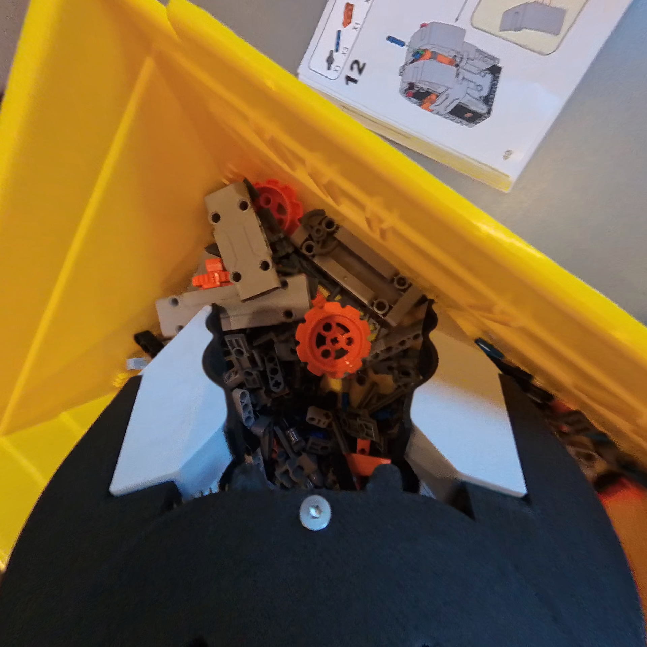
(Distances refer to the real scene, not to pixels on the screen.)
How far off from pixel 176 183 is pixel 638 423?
0.630ft

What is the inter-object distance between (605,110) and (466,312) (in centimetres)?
11.3

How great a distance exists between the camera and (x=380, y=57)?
5.42 inches

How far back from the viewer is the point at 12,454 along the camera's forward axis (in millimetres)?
141

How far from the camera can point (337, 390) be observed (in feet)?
0.563

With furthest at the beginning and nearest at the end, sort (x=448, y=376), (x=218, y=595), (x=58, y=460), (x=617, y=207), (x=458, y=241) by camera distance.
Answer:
1. (x=58, y=460)
2. (x=617, y=207)
3. (x=448, y=376)
4. (x=458, y=241)
5. (x=218, y=595)

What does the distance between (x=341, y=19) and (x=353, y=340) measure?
0.164 metres

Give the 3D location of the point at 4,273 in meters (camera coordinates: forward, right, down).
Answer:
(0.097, -0.114, -0.018)

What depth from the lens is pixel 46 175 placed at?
0.289 ft

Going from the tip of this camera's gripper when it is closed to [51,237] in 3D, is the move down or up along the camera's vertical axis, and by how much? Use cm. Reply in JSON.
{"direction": "up", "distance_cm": 1.8}

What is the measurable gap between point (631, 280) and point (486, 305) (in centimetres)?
10.6

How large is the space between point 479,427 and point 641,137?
156 millimetres

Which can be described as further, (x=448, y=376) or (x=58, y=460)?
(x=58, y=460)

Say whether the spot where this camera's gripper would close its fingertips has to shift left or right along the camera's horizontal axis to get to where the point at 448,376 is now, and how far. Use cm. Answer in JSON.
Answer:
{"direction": "right", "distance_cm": 3.9}

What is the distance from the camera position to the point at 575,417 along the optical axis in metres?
0.127

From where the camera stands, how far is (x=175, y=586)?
42 millimetres

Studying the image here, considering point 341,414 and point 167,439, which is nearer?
point 167,439

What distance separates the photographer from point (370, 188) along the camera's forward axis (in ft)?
0.231

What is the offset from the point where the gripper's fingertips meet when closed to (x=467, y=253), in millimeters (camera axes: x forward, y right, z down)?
(-87, 35, -2)

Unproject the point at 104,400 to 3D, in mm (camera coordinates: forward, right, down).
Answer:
(185, -149, 53)

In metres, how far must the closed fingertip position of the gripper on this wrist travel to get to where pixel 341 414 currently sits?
0.072

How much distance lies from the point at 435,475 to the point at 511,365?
106 mm

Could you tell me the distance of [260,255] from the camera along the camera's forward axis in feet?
0.442

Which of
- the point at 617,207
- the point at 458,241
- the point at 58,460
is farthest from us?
the point at 58,460

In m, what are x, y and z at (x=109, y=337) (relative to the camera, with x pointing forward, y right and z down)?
(0.155, -0.123, 0.008)

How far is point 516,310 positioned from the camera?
7.3 cm

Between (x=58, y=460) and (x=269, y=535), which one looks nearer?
(x=269, y=535)
